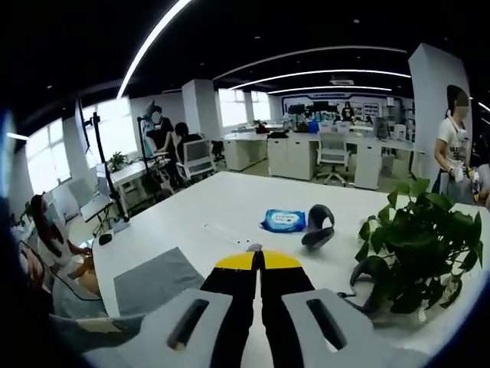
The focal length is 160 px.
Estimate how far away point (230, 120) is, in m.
5.691
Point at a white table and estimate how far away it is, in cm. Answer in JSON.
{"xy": [230, 203], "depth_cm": 86.0}
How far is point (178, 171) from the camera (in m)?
2.385
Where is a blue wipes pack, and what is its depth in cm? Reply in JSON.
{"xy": [284, 221], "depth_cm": 62.8}
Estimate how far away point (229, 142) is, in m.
3.580
